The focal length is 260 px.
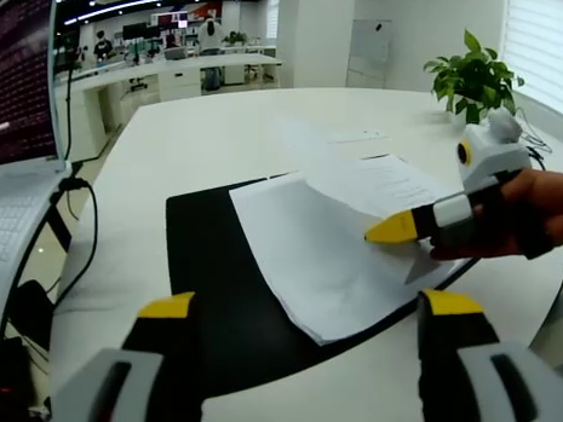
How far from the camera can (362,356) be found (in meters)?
0.21

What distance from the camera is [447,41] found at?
1832 millimetres

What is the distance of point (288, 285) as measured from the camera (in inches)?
11.07

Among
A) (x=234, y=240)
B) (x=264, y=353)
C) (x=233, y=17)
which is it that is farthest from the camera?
(x=233, y=17)

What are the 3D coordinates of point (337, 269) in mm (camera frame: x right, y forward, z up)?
(65, 296, -70)

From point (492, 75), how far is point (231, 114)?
3.154ft

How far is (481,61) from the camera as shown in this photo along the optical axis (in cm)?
56.5

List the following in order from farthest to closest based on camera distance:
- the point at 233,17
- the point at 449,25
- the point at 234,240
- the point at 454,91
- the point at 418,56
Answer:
the point at 233,17 > the point at 418,56 > the point at 449,25 > the point at 454,91 > the point at 234,240

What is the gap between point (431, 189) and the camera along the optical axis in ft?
1.38

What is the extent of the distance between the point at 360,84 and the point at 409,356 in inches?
152.77

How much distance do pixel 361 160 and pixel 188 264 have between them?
1.279ft

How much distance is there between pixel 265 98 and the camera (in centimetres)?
91.7

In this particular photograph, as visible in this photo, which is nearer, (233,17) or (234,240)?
(234,240)

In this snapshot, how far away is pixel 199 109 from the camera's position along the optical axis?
0.81 metres

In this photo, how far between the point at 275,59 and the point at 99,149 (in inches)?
82.85

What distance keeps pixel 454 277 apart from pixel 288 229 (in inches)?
9.39

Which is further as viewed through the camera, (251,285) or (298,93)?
(298,93)

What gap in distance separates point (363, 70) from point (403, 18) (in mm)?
1051

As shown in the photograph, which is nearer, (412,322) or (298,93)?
(412,322)

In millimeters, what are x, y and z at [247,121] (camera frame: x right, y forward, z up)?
(-102, 707, 257)

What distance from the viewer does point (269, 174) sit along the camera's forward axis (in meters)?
0.47

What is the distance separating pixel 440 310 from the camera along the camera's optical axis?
0.08 metres

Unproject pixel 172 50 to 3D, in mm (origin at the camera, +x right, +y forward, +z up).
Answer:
(-1715, 3013, 2314)
